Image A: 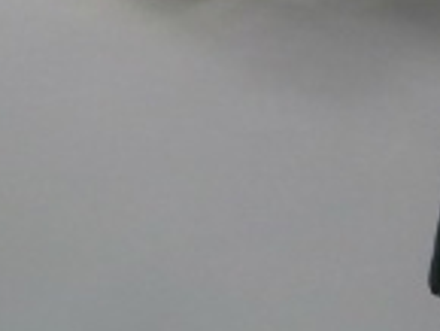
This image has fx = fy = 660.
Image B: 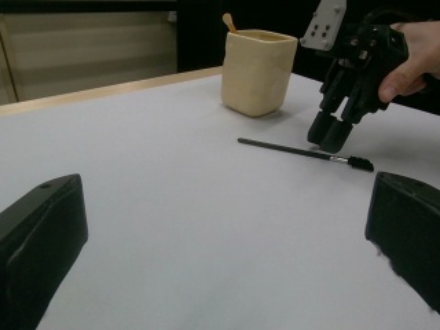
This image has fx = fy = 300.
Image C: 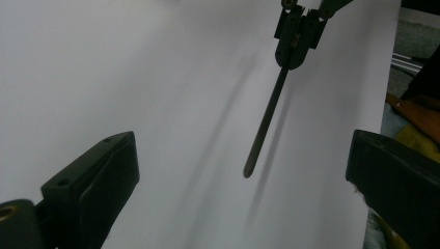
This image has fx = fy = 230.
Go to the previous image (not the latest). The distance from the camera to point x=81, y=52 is 1.420 metres.
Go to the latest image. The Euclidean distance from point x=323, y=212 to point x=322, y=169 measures 0.037 metres.
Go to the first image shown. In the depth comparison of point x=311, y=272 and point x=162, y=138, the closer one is point x=311, y=272.
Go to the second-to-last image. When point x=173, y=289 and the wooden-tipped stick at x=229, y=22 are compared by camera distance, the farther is the wooden-tipped stick at x=229, y=22.
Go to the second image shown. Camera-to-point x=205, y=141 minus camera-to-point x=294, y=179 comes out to 0.052 metres.
